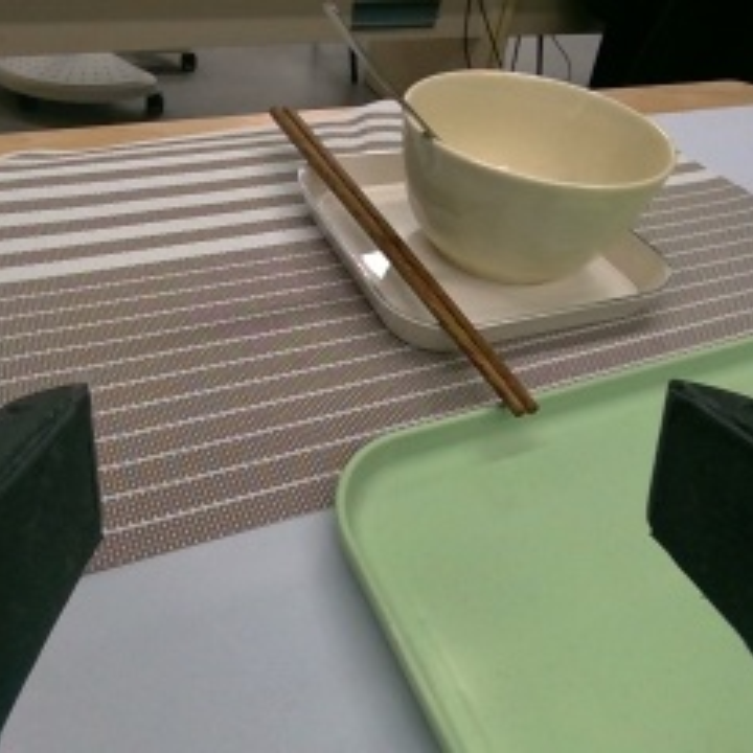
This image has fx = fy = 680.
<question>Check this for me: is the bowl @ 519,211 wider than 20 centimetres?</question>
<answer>No.</answer>
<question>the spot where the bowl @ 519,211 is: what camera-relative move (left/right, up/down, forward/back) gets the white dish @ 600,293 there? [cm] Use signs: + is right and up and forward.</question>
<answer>-5.5, +2.6, -5.2</answer>
